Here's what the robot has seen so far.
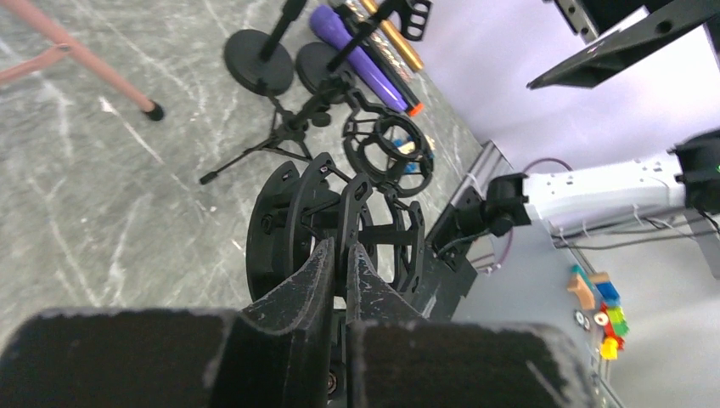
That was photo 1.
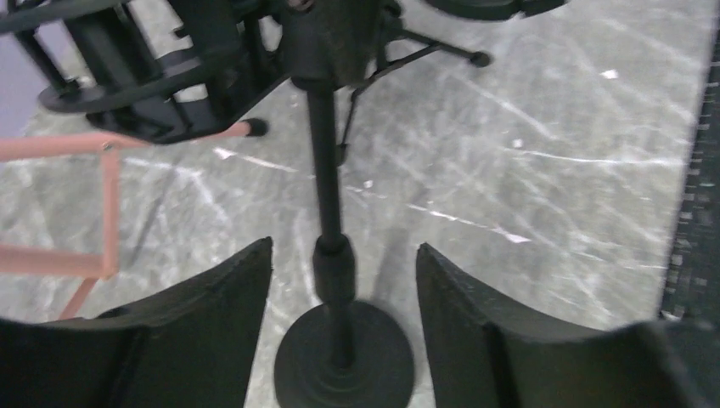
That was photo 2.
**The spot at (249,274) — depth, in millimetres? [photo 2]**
118 millimeters.

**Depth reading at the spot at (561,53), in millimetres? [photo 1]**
704 millimeters.

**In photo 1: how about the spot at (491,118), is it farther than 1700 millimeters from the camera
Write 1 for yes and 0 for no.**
0

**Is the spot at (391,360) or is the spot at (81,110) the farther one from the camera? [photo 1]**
The spot at (81,110).

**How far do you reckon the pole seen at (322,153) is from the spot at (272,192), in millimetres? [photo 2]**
239 millimeters.

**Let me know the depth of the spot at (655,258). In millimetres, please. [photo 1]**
891 millimeters.

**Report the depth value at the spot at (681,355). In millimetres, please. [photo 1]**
1105 millimeters.

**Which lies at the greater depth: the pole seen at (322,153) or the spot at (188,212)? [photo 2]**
The spot at (188,212).

